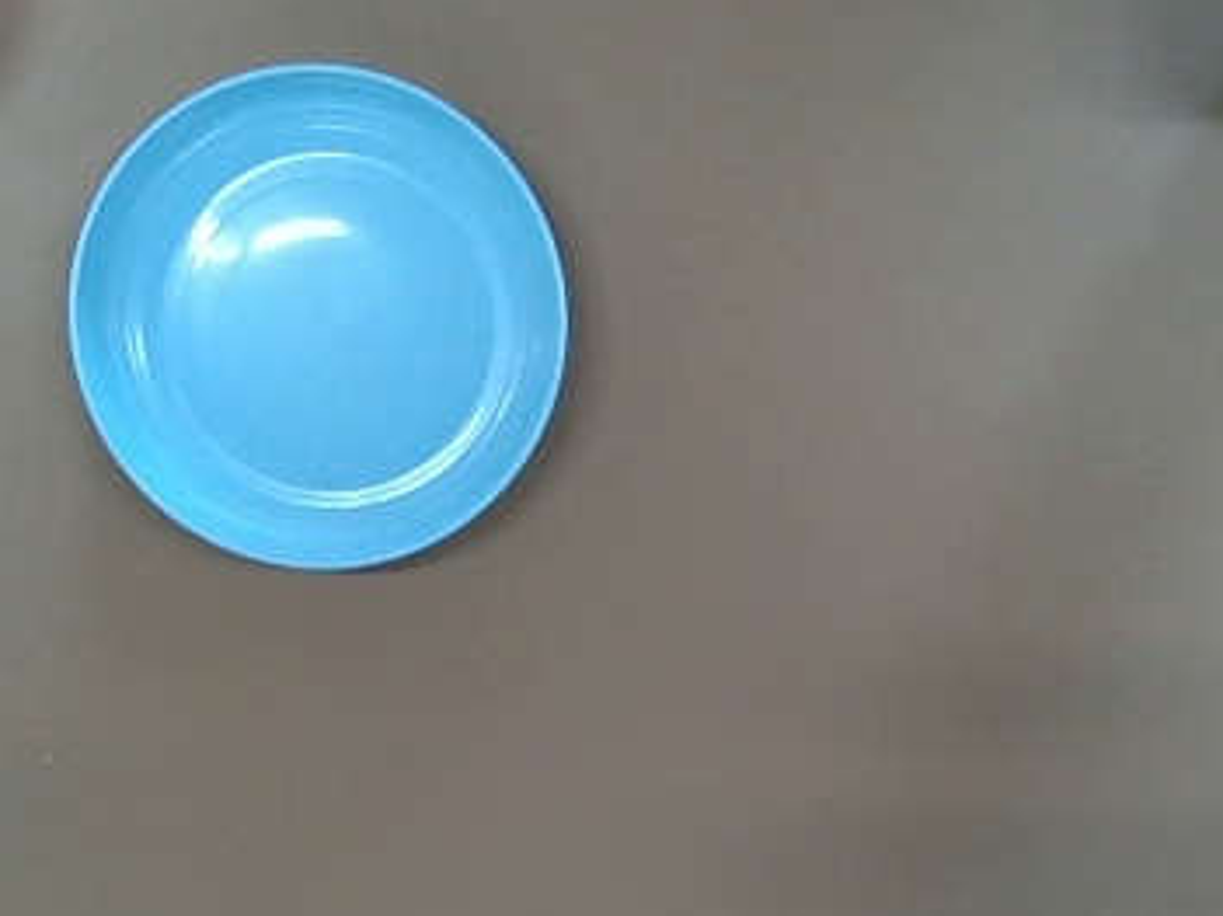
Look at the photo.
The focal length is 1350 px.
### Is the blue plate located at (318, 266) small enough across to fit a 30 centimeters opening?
yes

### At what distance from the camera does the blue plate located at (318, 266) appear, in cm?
It's 55.7 centimeters away.

